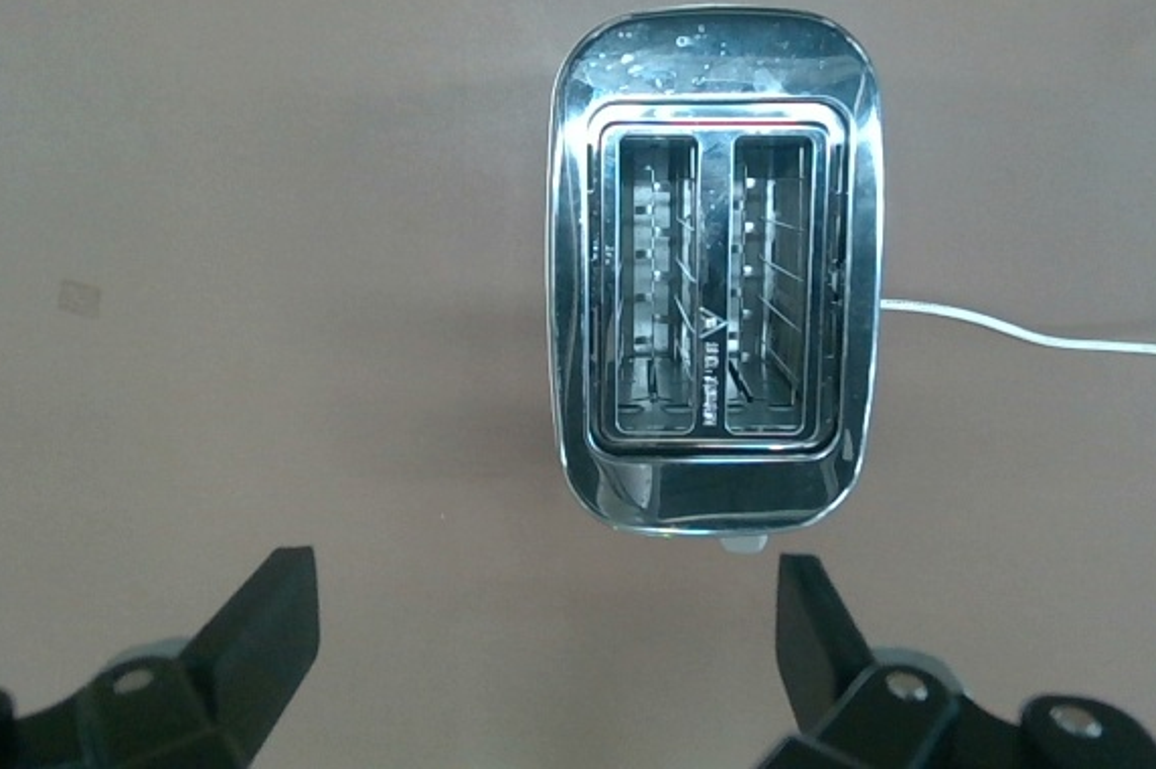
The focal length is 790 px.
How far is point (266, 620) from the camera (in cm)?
12.7
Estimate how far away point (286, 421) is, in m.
0.56
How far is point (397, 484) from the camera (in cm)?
56.8
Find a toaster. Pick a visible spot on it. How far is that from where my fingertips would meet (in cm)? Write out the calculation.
Where the fingertips would meet: pixel (554, 571), depth ≈ 16.4 cm
Toaster: pixel (713, 294), depth ≈ 36.5 cm
Ahead = object depth - fingertip depth = 36.5 - 16.4 = 20.1 cm
Right of the fingertips ≈ 6.1 cm
Down from the fingertips ≈ -5.6 cm
Distance = sqrt(ahead^2 + right^2 + down^2) = sqrt(20.1^2 + 6.1^2 + (-5.6)^2) = 21.7 cm
